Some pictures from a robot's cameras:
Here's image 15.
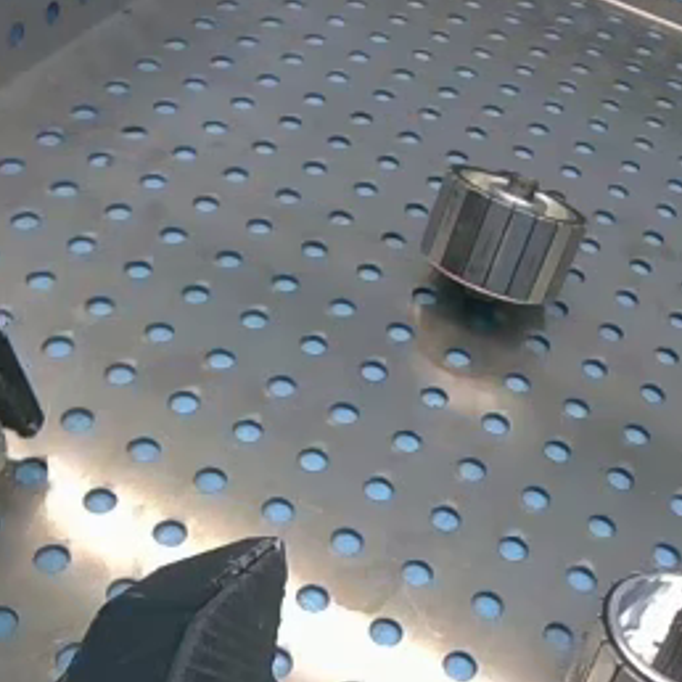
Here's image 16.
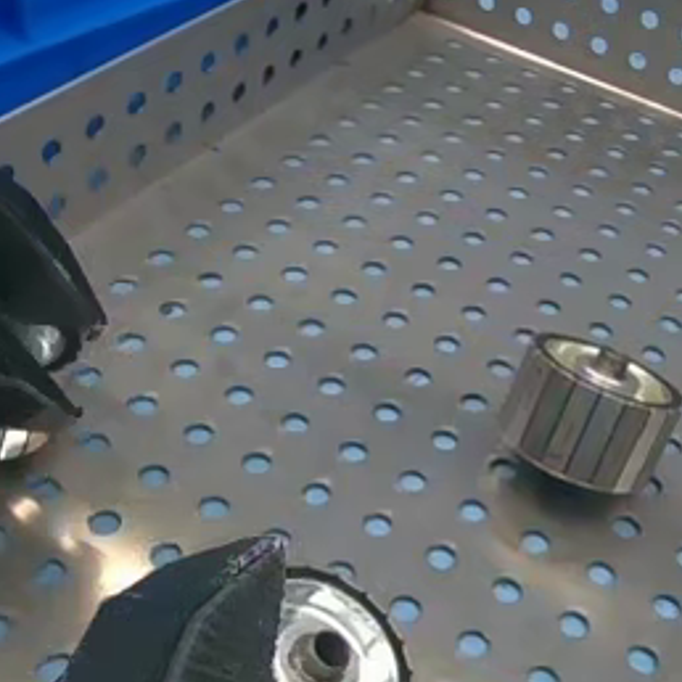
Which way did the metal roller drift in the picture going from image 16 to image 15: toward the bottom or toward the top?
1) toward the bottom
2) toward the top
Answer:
2
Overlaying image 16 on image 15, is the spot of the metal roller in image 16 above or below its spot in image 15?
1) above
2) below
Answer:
2
